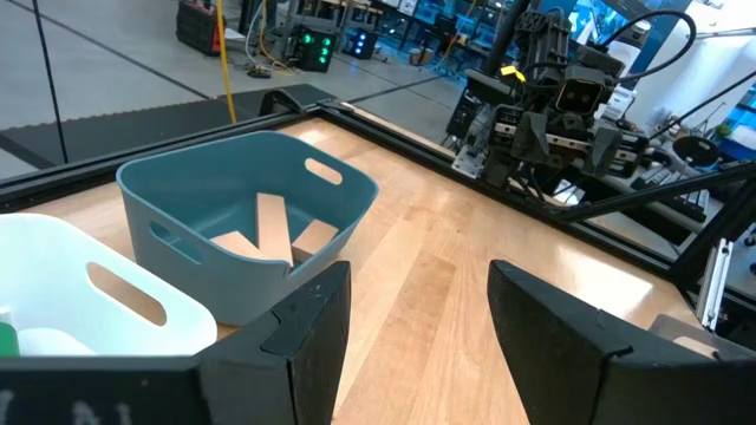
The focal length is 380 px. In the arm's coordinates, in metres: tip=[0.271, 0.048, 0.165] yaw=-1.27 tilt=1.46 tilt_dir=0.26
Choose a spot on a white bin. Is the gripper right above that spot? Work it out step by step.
White bin: at (51, 299)
Going straight down, the gripper lands: below the image
Error right in the image ~ -0.168 m
Error up in the image ~ 0.089 m
Image right, in the arm's axes = (cos(yaw), sin(yaw)) = (cos(-1.27), sin(-1.27)) = (0.296, -0.955)
Image up, in the arm's axes = (-sin(yaw), cos(yaw)) = (0.955, 0.296)
Move = error right * image right + error up * image up = -0.168 * (0.296, -0.955) + 0.089 * (0.955, 0.296) = (0.035, 0.187) m
Goal = tip + move = (0.271, 0.048) + (0.035, 0.187) = (0.306, 0.235) m
Distance to move = sqrt(0.035**2 + 0.187**2) = 0.190 m
Lined up (within 0.02 m)? 0.190 >= 0.02, so no
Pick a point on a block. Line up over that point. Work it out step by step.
Block: at (319, 234)
Going straight down, the gripper lands: below the image
Error right in the image ~ -0.027 m
Error up in the image ~ 0.260 m
Image right, in the arm's axes = (cos(yaw), sin(yaw)) = (cos(-1.27), sin(-1.27)) = (0.296, -0.955)
Image up, in the arm's axes = (-sin(yaw), cos(yaw)) = (0.955, 0.296)
Move = error right * image right + error up * image up = -0.027 * (0.296, -0.955) + 0.260 * (0.955, 0.296) = (0.240, 0.103) m
Goal = tip + move = (0.271, 0.048) + (0.240, 0.103) = (0.511, 0.151) m
Distance to move = sqrt(0.240**2 + 0.103**2) = 0.261 m
Lined up before moving (within 0.02 m)? 0.261 >= 0.02, so no
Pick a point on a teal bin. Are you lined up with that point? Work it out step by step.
Teal bin: at (193, 187)
Going straight down, the gripper lands: below the image
Error right in the image ~ -0.148 m
Error up in the image ~ 0.229 m
Image right, in the arm's axes = (cos(yaw), sin(yaw)) = (cos(-1.27), sin(-1.27)) = (0.296, -0.955)
Image up, in the arm's axes = (-sin(yaw), cos(yaw)) = (0.955, 0.296)
Move = error right * image right + error up * image up = -0.148 * (0.296, -0.955) + 0.229 * (0.955, 0.296) = (0.175, 0.209) m
Goal = tip + move = (0.271, 0.048) + (0.175, 0.209) = (0.446, 0.257) m
Distance to move = sqrt(0.175**2 + 0.209**2) = 0.273 m
Lined up (within 0.02 m)? 0.273 >= 0.02, so no
